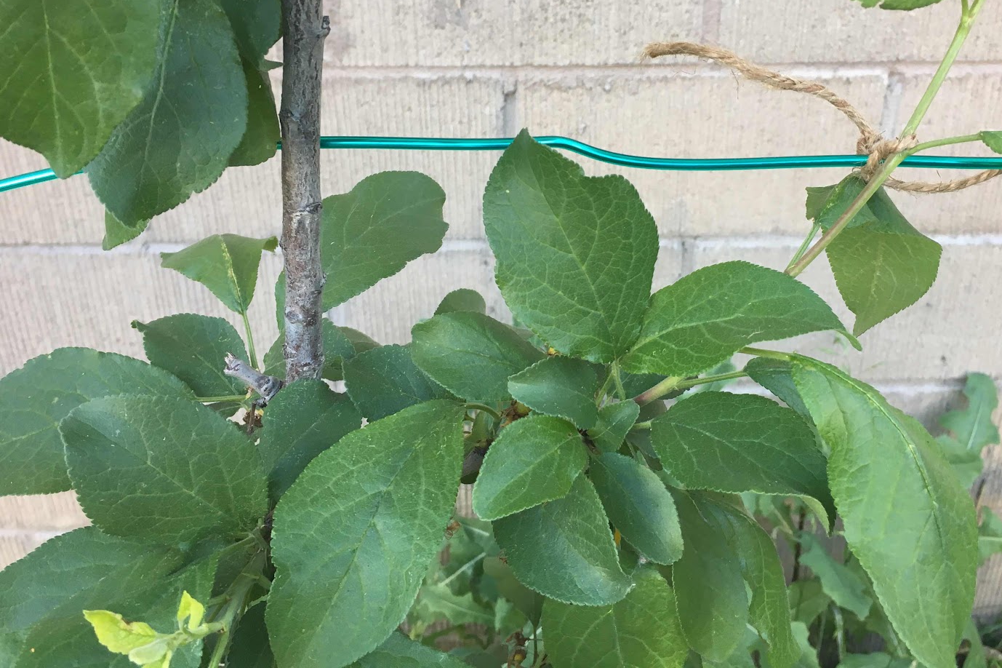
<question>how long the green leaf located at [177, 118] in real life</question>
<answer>84 millimetres end to end.</answer>
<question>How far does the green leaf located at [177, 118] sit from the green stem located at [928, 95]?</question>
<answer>Estimated: 308 millimetres.</answer>
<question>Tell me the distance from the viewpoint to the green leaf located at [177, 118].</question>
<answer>About 354 millimetres from the camera.</answer>
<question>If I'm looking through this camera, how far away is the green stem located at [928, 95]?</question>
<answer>Around 430 millimetres.</answer>
